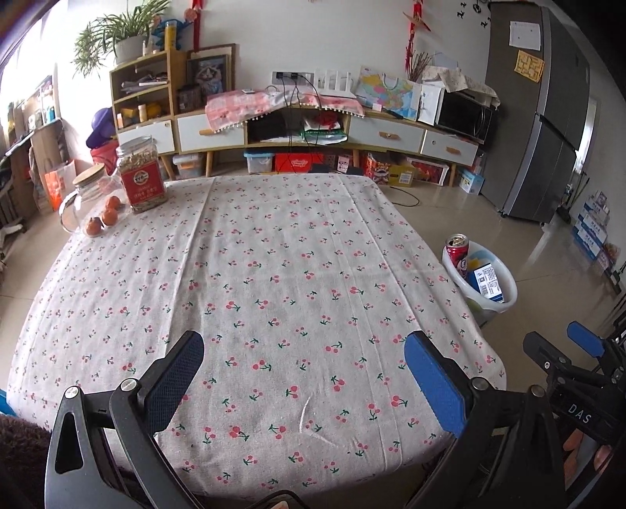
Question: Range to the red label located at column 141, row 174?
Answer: Around 37.1 cm

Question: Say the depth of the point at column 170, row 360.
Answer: Around 7.7 cm

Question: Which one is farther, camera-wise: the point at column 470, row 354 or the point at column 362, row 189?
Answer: The point at column 362, row 189

